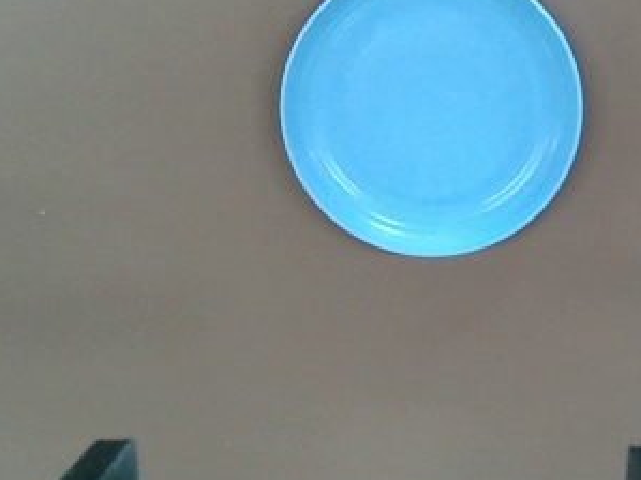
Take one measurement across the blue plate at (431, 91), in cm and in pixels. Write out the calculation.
True size: about 20.1 cm
Opposite edges: (281, 108), (582, 108)
Apparent size = 582 - 281 = 301 px
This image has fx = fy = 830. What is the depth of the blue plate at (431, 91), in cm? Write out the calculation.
Distance = focal length * true size / apparent size = 830 * 20.1 / 301 = 55.4 cm
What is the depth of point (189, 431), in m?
0.628
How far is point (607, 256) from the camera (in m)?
0.596
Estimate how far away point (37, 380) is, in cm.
61.8
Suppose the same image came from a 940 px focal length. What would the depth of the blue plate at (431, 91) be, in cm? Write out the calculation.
Distance = focal length * true size / apparent size = 940 * 20.1 / 301 = 62.8 cm
